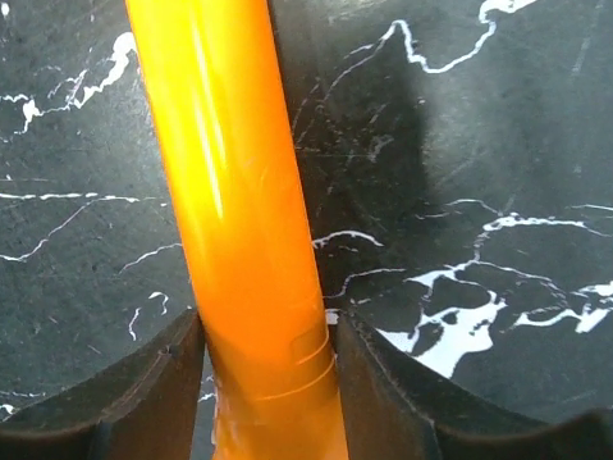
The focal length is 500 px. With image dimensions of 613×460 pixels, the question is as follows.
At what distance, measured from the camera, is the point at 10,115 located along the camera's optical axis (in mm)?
150

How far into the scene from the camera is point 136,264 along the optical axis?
6.45 inches

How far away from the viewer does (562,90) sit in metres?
0.137

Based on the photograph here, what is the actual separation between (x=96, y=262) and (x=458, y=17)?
131 mm

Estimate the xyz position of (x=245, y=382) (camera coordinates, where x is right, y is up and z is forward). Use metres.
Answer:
(-0.016, -0.041, 0.132)

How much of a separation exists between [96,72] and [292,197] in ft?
0.230

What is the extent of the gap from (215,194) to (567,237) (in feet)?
0.336

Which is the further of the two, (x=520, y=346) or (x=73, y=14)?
(x=520, y=346)

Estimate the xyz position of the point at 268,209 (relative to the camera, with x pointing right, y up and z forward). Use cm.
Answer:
(-1.0, 0.5, 12.5)

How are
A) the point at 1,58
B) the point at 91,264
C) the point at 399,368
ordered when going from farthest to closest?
the point at 91,264, the point at 1,58, the point at 399,368

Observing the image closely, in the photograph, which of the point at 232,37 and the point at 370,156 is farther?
the point at 370,156

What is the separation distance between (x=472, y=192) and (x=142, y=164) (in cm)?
9.8

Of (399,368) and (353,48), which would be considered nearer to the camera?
(399,368)

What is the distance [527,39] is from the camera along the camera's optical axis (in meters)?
0.134

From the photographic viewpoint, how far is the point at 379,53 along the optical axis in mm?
137

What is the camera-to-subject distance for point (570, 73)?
13.6cm

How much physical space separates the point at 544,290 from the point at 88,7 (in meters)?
0.156

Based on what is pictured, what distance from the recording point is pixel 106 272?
16.6cm

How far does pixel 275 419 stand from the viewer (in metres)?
0.132

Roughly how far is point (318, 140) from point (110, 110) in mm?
62

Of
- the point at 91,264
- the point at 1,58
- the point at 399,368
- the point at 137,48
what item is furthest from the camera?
the point at 91,264

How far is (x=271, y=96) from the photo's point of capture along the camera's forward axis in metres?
0.125

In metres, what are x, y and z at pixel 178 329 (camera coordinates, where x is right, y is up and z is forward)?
(-0.031, -0.024, 0.120)
